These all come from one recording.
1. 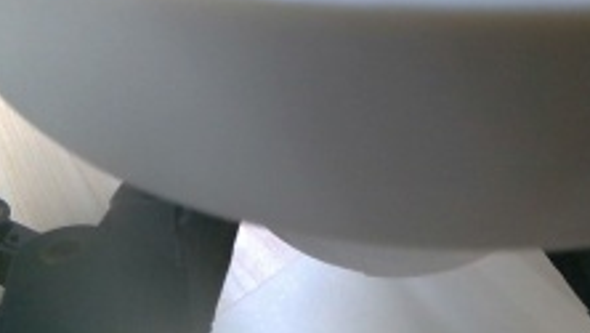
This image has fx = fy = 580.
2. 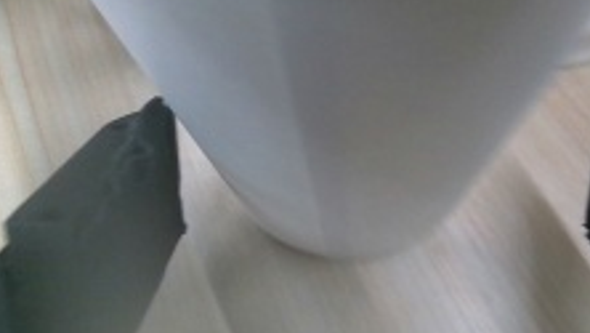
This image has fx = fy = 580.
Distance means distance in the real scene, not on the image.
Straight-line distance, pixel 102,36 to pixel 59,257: 10 cm.
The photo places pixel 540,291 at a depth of 11 cm.
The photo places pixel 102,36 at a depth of 15 cm.
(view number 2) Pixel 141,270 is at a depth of 8 cm.
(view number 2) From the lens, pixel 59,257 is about 6 cm away.
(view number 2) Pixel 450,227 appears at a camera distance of 12 cm.
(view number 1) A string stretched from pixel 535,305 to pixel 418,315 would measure 4 cm.
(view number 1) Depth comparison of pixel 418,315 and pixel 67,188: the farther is pixel 67,188.
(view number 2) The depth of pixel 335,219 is 8 cm.
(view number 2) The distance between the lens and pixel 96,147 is 8 cm.
